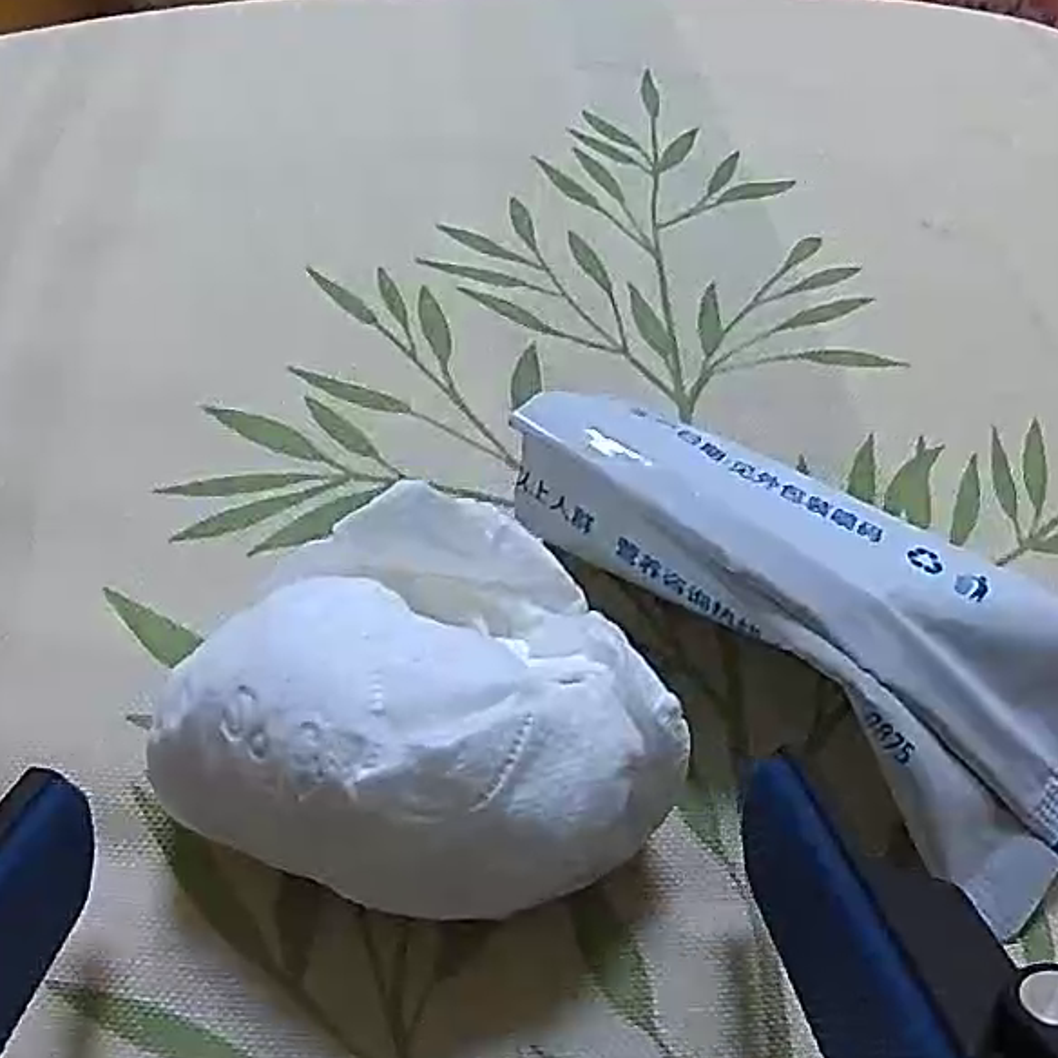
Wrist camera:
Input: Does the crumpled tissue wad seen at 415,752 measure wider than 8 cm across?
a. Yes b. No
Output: b.
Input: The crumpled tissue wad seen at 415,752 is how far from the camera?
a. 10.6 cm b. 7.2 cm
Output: a.
